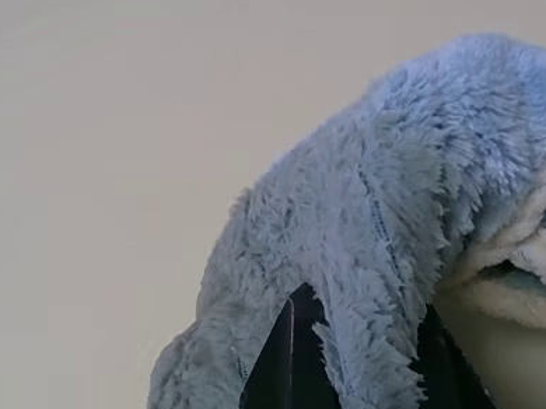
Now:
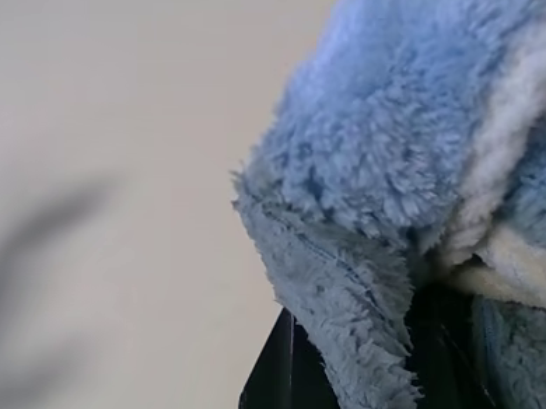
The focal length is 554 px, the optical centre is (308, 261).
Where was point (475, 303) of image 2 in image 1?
moved
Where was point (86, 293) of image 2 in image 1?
out of view
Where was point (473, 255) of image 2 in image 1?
moved
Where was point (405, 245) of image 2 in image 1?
moved
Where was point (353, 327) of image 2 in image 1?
moved
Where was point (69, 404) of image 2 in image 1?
out of view
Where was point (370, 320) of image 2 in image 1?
moved
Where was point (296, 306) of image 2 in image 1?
moved
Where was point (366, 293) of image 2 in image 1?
moved
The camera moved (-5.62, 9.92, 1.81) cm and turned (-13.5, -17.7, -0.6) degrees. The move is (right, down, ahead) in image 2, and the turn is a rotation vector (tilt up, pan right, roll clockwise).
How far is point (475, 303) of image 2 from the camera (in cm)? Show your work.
In image 1: it moved, so can't triangulate
Estimated depth ≈ 10.2 cm
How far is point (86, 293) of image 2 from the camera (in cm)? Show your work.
In image 1: out of view, so can't triangulate
Estimated depth ≈ 24.0 cm
